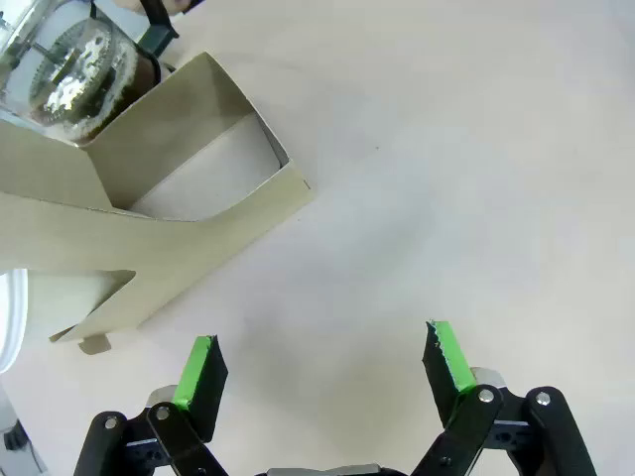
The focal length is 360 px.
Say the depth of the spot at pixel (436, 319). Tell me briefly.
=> I'd say 23.3 cm.
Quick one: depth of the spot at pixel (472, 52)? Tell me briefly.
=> It's 24.2 cm away.
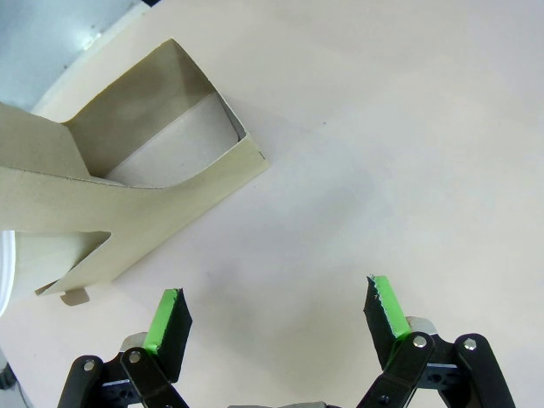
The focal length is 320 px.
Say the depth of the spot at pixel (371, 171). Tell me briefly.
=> I'd say 23.9 cm.
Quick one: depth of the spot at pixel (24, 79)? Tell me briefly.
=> It's 132.7 cm away.
